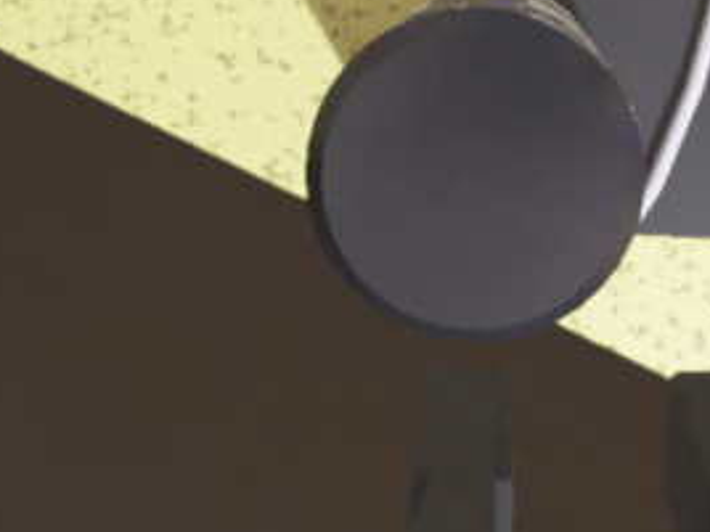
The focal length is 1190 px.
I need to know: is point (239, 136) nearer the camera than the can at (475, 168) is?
no
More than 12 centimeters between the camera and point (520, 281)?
yes
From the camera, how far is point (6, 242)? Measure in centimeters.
65.8 centimeters
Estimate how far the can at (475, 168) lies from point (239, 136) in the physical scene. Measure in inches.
5.7 inches
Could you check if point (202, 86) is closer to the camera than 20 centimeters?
no
